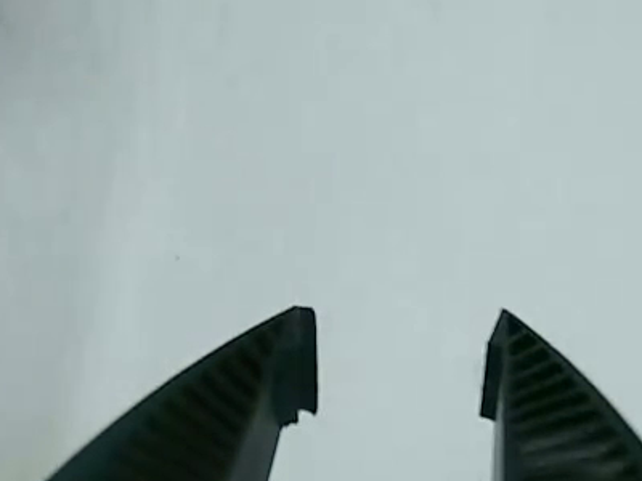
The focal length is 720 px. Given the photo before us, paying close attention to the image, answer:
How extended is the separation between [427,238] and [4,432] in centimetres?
15.5

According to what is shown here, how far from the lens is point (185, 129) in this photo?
23.8 centimetres

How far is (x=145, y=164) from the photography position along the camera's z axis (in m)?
0.237

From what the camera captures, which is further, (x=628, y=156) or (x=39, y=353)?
(x=628, y=156)

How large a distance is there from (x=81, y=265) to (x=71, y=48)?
0.222 feet

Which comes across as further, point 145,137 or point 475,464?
point 475,464

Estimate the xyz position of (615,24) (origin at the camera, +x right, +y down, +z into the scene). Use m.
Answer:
(0.115, -0.084, 0.276)

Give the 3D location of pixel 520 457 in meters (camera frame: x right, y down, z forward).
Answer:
(0.025, 0.028, 0.091)

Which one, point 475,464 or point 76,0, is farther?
point 475,464

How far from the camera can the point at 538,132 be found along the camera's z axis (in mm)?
273

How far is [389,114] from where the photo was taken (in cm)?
25.6

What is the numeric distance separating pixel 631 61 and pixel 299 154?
140 millimetres

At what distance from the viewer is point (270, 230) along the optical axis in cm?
25.0

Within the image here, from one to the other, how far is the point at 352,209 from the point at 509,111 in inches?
2.81

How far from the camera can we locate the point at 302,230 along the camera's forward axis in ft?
0.830

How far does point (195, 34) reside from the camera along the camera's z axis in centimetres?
23.6

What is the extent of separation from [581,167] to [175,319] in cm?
16.4

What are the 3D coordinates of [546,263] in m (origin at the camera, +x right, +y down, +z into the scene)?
(0.089, 0.009, 0.280)

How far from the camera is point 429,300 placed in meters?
0.269

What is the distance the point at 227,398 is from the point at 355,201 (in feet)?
0.514

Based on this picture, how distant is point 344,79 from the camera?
9.86 inches
